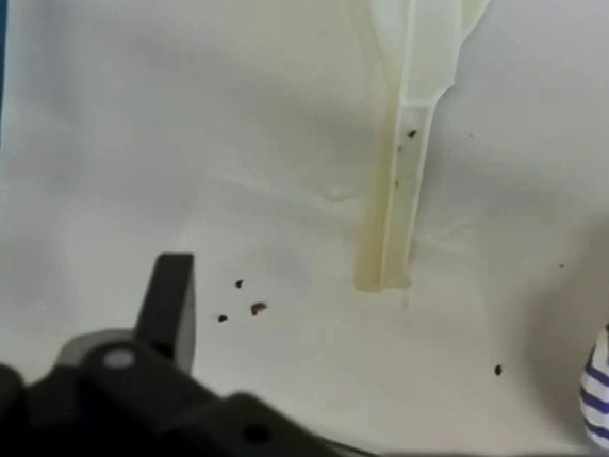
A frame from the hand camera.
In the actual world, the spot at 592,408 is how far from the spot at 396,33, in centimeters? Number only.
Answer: 14.8
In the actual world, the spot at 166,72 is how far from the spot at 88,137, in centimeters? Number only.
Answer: 4.2
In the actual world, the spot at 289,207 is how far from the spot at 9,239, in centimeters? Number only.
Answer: 11.8
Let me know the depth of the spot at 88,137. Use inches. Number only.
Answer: 11.0
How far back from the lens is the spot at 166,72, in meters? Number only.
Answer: 0.261
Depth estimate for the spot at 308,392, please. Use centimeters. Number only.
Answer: 34.5
